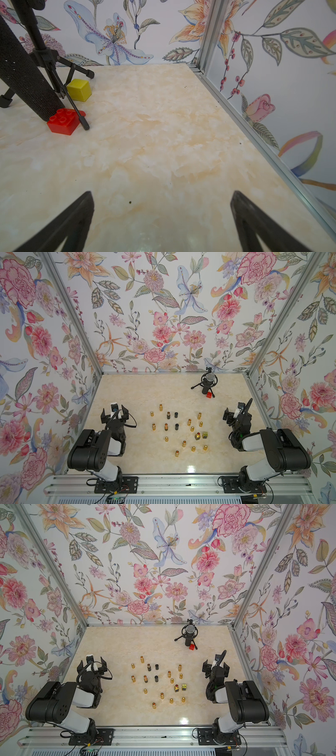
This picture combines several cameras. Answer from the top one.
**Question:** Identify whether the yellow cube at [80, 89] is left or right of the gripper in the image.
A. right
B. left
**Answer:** B

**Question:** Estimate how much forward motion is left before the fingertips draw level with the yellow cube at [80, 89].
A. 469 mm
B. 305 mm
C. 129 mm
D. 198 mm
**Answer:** D

